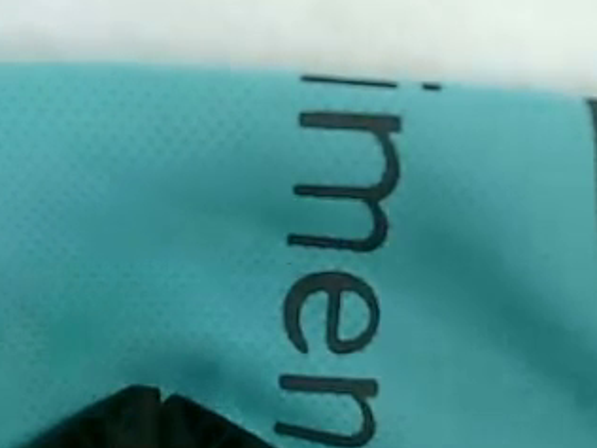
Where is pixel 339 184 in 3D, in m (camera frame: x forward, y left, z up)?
(0.117, -0.005, 0.005)

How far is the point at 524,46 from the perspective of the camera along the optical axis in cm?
12.7

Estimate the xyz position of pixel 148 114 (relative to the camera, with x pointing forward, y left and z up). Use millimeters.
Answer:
(111, 19, 14)

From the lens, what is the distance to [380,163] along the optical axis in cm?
11.6

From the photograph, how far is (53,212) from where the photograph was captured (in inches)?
4.42

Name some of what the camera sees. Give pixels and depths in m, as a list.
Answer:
- teal shirt [465, 314]: 0.125 m

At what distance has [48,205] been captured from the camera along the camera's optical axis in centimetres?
11.2

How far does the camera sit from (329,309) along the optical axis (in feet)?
0.40

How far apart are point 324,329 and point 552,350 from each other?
0.03 metres

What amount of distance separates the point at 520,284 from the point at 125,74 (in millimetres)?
60

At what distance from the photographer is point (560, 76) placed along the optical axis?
12.8 cm

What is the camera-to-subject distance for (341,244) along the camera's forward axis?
0.12 m

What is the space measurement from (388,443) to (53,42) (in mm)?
74

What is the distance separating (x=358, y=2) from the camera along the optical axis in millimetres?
122

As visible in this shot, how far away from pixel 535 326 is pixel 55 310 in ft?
0.22
